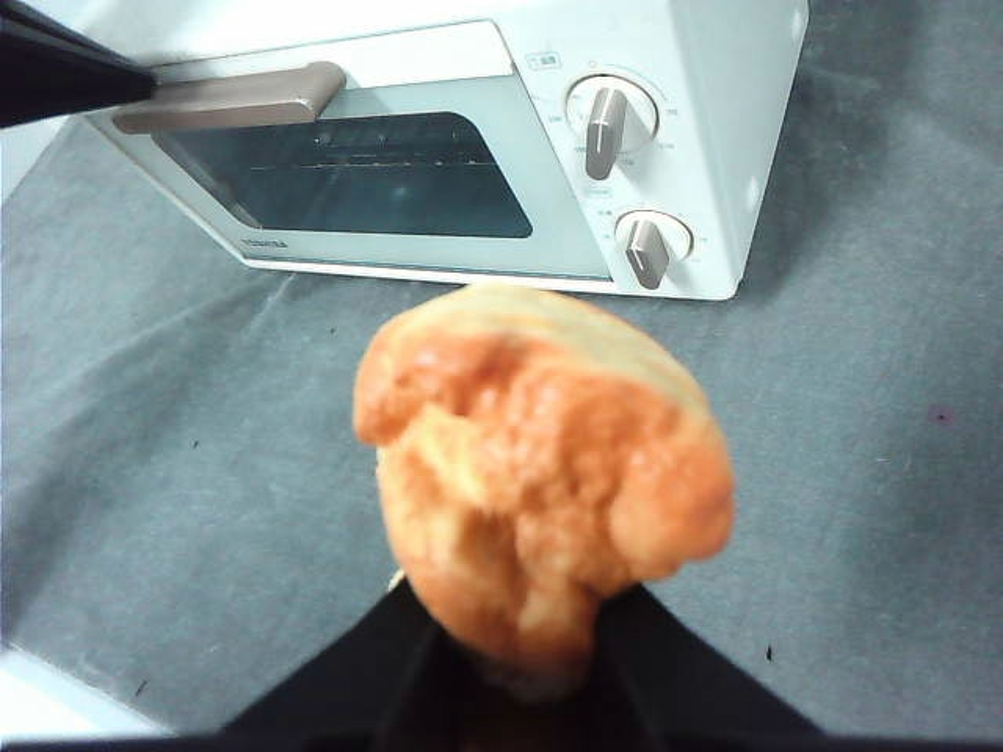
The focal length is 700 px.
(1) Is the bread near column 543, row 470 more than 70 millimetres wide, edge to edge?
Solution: no
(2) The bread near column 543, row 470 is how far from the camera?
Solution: 3.1 inches
